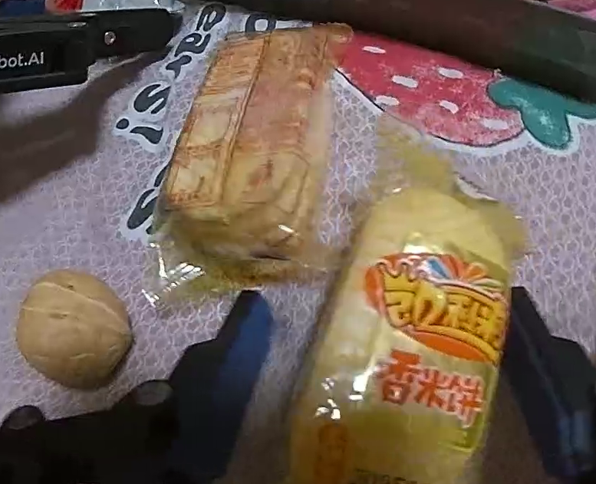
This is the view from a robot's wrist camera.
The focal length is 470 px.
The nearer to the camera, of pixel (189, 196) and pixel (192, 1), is pixel (189, 196).
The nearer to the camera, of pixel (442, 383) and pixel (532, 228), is pixel (442, 383).
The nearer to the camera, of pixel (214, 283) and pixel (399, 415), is pixel (399, 415).
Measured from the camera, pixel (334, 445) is 0.085 m away.
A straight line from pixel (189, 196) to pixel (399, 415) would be 0.073 m long.
